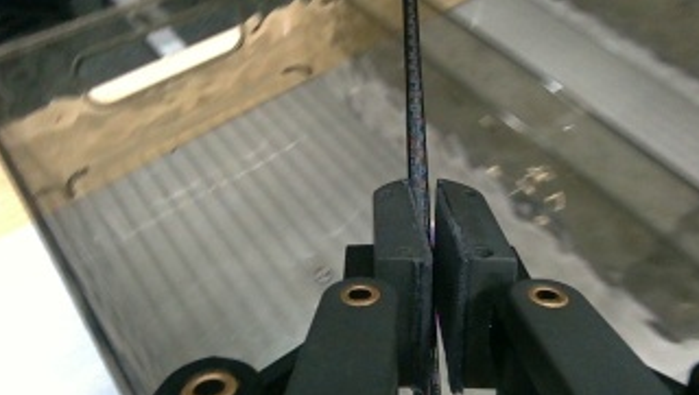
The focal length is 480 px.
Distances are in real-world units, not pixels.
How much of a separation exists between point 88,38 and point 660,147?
30.7 centimetres

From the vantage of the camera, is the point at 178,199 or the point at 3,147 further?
the point at 178,199

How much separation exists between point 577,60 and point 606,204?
0.184 m

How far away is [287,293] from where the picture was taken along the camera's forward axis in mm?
220

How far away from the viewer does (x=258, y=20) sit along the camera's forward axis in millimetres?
258

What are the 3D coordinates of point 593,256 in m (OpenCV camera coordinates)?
(0.095, 0.023, 0.178)

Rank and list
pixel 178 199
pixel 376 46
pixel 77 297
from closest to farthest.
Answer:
pixel 77 297 → pixel 376 46 → pixel 178 199

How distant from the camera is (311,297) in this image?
0.718 feet

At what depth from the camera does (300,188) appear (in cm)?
25.0

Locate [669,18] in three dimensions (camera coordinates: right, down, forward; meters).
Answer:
(0.202, -0.113, 0.281)

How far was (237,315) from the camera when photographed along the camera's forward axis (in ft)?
0.706

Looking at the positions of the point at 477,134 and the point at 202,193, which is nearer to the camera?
the point at 477,134

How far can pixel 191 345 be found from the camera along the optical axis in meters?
0.208

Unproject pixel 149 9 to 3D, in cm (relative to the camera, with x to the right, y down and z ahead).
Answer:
(-9.1, -8.6, 22.3)

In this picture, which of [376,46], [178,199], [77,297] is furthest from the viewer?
[178,199]

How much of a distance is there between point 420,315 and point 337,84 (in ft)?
0.733

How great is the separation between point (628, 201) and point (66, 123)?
0.258 m

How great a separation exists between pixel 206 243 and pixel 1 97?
10.7 centimetres

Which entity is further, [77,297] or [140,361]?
[140,361]

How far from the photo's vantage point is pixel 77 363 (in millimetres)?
206

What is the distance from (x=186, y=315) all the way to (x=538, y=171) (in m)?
0.162

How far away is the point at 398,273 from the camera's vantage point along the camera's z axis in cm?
7.7

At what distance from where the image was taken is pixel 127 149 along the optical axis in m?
0.259
